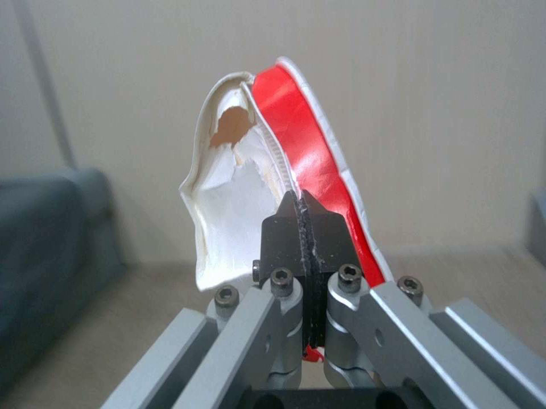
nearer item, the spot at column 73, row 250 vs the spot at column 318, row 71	the spot at column 318, row 71
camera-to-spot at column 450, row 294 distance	587mm
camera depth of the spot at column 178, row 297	725mm
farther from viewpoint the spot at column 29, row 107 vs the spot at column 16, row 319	the spot at column 29, row 107
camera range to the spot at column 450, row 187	688mm
